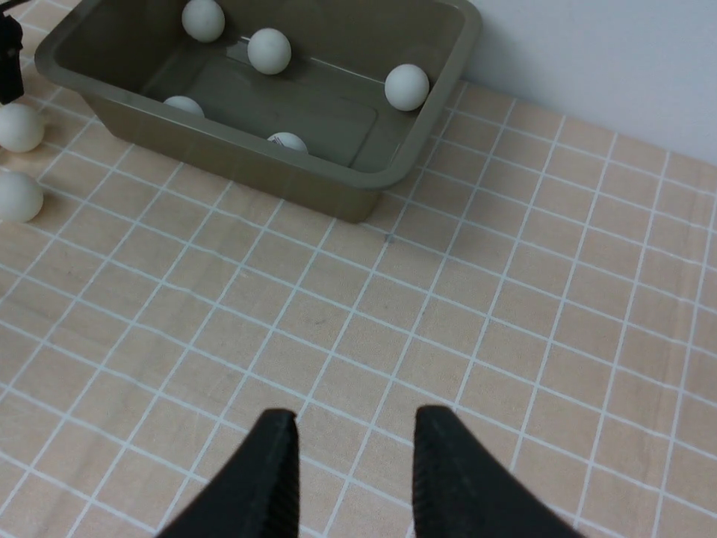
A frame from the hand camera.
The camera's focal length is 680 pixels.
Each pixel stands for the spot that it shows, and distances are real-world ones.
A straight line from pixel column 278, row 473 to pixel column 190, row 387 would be 16 inches long.
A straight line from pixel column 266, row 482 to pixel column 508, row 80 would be 24 inches long.
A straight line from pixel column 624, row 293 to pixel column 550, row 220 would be 3 inches long.
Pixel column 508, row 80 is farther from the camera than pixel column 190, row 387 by 7 inches.
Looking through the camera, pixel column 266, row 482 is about 3 inches away.
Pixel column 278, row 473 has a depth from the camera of 4 inches.
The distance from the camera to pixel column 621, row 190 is 24 inches.
